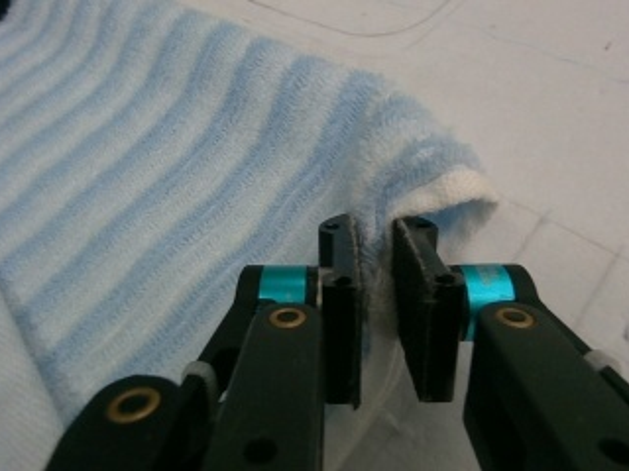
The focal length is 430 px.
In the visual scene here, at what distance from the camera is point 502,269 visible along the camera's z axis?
7.5 centimetres

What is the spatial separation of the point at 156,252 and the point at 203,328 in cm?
3.0

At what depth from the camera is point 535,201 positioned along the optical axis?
0.374ft

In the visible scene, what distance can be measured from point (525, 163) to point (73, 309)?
0.135 m

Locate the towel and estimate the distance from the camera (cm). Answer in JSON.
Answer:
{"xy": [158, 148], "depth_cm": 14.8}

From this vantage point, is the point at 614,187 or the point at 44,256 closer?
the point at 614,187

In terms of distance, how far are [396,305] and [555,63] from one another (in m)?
0.106

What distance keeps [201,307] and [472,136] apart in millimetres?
94

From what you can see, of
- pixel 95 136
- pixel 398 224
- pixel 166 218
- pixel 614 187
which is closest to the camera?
pixel 398 224

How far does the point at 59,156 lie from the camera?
155 mm

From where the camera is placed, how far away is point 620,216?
10.8cm

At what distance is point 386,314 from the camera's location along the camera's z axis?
3.53 inches

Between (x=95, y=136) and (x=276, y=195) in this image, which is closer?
(x=276, y=195)

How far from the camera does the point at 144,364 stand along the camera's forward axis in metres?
0.111

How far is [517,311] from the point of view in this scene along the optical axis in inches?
2.59

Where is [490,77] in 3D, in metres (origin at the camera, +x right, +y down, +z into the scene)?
(0.058, -0.053, 0.139)

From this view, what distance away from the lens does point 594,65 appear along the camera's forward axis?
134mm

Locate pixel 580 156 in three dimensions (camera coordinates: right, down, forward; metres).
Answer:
(0.076, -0.023, 0.119)
